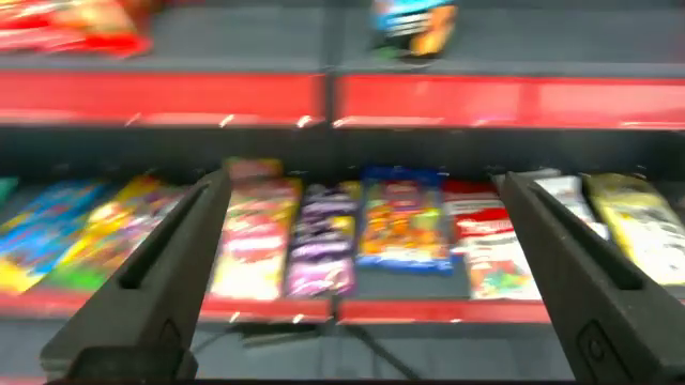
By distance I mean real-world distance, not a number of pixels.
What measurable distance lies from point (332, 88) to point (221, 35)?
0.432ft

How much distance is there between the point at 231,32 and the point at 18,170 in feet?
2.520

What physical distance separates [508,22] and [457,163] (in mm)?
408

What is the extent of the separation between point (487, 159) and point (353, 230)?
1.063ft

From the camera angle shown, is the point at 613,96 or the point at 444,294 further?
the point at 444,294

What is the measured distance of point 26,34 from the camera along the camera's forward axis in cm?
30.9

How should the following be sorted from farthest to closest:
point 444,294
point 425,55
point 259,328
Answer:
point 259,328, point 444,294, point 425,55

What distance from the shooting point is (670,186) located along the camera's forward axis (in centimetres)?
75.2

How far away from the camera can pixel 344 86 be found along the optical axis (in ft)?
0.933

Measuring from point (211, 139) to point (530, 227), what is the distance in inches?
27.24

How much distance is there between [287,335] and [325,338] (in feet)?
0.333

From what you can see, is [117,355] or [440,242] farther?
[440,242]

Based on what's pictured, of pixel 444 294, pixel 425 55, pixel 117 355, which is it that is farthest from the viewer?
pixel 444 294

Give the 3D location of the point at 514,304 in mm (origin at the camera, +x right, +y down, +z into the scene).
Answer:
(293, 173, 584)

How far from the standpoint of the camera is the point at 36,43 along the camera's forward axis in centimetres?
31.0

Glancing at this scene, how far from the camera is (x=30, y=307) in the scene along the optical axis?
641 mm

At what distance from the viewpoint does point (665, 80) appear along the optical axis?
278mm

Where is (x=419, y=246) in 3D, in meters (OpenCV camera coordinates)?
(0.140, 0.081, 0.616)

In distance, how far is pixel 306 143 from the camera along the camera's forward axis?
0.710 meters

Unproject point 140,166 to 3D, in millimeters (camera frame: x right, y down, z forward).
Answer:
(-434, -76, 768)

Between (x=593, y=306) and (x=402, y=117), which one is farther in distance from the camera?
(x=402, y=117)

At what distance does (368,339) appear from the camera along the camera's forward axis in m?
0.914

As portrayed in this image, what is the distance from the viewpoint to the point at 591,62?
0.921 ft
